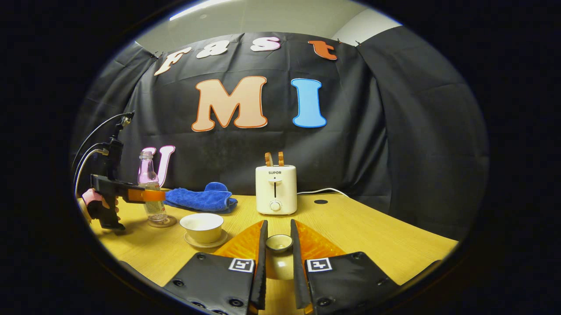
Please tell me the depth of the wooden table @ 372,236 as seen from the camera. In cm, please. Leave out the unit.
21.5

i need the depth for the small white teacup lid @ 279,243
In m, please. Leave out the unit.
0.106

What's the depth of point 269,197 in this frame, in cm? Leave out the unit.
40.9

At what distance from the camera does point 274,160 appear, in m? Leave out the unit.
0.657

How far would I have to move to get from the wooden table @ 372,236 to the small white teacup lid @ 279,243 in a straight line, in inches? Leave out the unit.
9.8

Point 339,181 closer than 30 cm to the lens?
no

